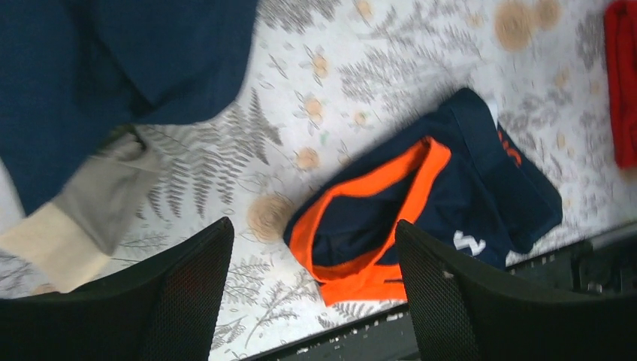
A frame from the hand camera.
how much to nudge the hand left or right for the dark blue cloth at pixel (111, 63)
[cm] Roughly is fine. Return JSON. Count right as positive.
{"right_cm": -13}

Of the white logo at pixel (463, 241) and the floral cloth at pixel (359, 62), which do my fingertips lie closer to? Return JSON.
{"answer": "floral cloth"}

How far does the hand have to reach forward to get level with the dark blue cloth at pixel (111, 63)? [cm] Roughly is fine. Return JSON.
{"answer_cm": 11}

